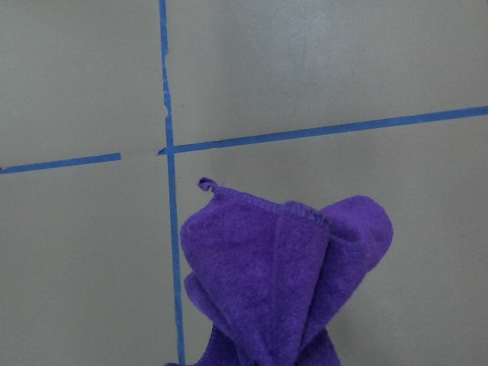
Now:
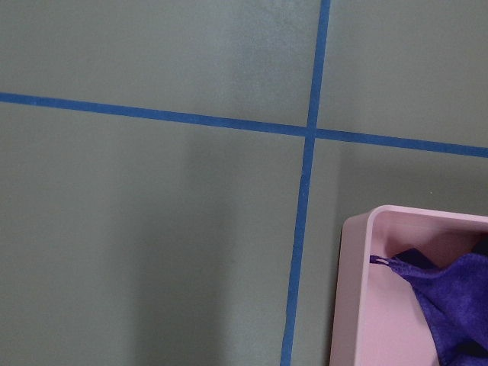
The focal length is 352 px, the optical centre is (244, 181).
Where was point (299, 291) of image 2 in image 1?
out of view
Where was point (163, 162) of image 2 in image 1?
[377, 164]
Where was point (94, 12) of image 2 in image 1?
[284, 54]
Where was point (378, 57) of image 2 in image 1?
out of view
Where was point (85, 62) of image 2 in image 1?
[287, 97]
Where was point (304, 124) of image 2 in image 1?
out of view
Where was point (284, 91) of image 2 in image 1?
[472, 77]
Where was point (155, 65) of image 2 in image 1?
[347, 85]
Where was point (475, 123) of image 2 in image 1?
out of view
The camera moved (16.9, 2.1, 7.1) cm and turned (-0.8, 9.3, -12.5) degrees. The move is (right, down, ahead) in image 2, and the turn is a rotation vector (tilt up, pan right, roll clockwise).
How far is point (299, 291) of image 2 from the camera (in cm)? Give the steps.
Match in image 1: out of view, so can't triangulate
Estimated depth ≈ 34.7 cm
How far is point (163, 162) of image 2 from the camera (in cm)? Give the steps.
Match in image 1: (377, 164)
Lens distortion: small
Without the rotation = (377, 164) rotated by (0.8, -9.3, 12.5) degrees = (316, 182)
Disparity in x = 316 - 163 = 153 px
Pixels from centre = 316 - 244 = 72 px
Depth = (focal length * move right - pixels from centre * move ahead) / disparity = (352 * 16.9 - 72 * 7.1) / 153 = (5948.8 - 511.2) / 153 = 5437.6 / 153 = 35.5 cm
